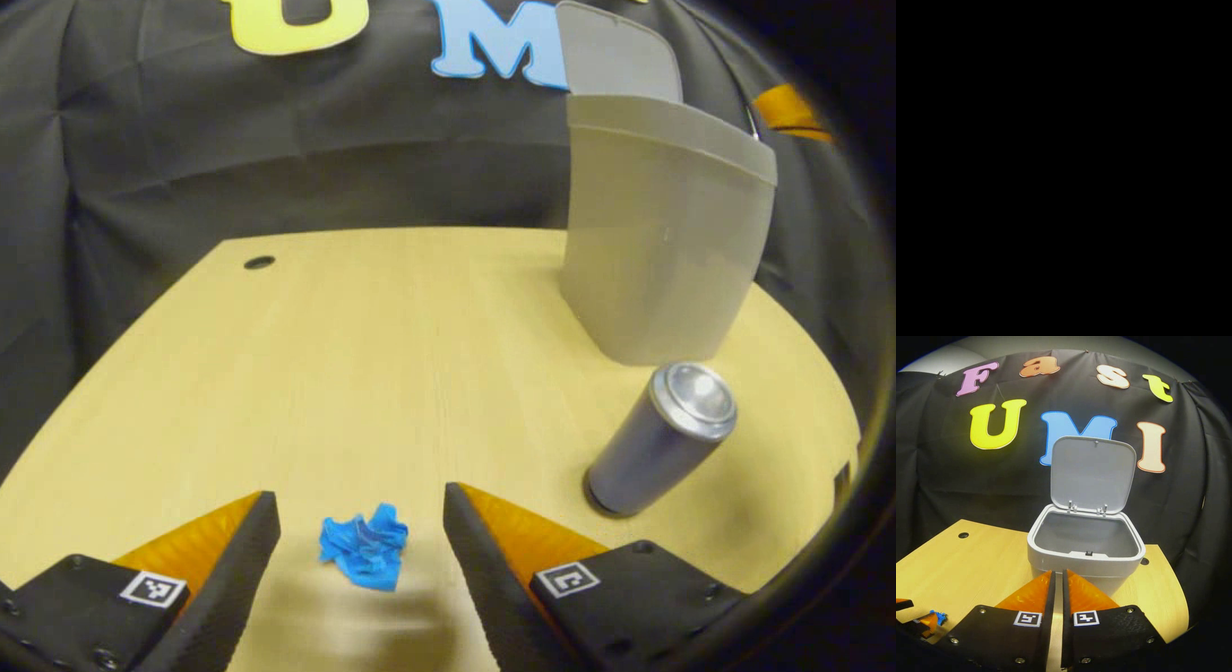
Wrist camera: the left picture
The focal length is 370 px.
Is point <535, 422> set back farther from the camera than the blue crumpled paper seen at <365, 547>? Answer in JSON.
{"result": true}

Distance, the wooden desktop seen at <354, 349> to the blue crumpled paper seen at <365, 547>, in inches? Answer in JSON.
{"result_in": 8.8}

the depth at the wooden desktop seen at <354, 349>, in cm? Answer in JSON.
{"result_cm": 35.4}

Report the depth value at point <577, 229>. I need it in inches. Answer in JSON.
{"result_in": 15.3}

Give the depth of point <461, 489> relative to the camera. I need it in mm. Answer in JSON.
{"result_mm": 141}

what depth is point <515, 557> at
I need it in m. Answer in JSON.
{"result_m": 0.092}

